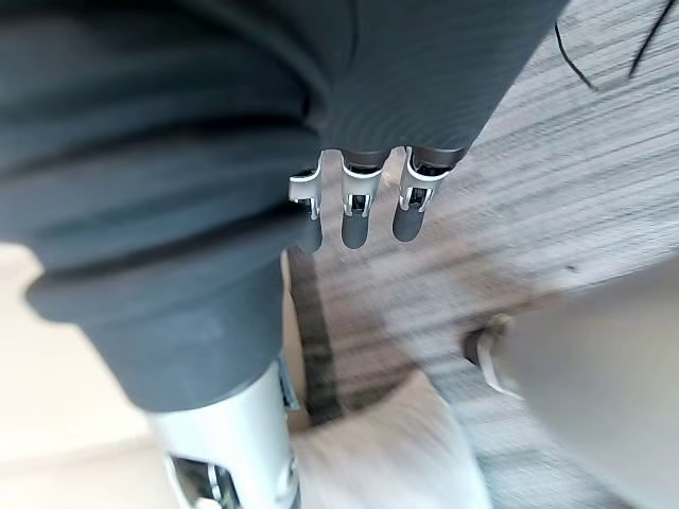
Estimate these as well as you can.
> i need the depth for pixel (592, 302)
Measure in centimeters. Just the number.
19.5
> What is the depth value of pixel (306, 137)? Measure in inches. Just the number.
2.4
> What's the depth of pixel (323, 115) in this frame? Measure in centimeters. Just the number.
6.4
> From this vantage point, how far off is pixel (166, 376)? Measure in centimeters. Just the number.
6.3
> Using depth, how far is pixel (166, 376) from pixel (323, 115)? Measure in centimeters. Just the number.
6.0
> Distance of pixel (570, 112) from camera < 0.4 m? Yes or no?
No.
